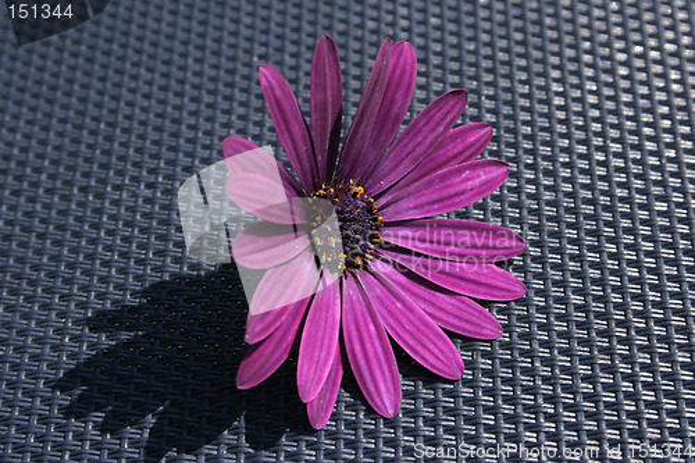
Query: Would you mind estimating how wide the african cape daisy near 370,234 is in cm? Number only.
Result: 6.2
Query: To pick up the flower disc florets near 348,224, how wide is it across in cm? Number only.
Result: 1.4
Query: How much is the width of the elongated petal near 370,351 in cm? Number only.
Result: 0.7
